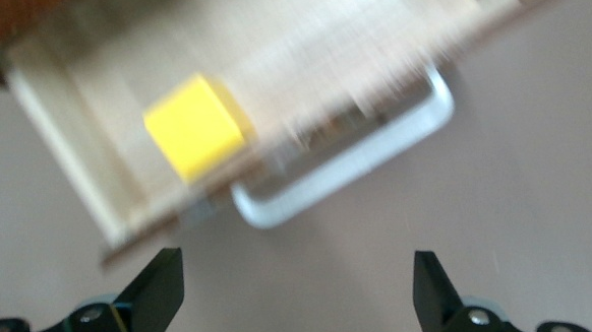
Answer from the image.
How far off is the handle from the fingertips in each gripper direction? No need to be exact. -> Right: 0.11 metres, up: 0.04 metres, forward: 0.22 metres
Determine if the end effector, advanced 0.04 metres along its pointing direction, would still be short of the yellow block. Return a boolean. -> True
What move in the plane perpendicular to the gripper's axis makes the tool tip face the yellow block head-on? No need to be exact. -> Left: 0.07 metres, up: 0.04 metres
